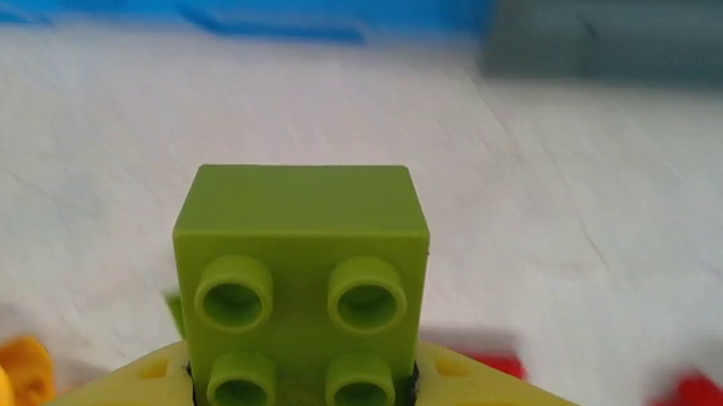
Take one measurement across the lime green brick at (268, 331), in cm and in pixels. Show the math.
Actual size ≈ 3.2 cm
Opposite edges: (186, 331), (417, 331)
Size in pixels = 417 - 186 = 231 px
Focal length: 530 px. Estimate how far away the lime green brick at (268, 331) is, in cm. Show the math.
Distance = focal length · actual size / size in pixels = 530 · 3.2 / 231 = 7.3 cm
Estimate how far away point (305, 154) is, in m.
0.251
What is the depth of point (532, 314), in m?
0.229
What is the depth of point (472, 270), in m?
0.235
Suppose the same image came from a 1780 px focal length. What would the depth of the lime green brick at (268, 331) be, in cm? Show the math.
Distance = focal length · actual size / size in pixels = 1780 · 3.2 / 231 = 24.7 cm
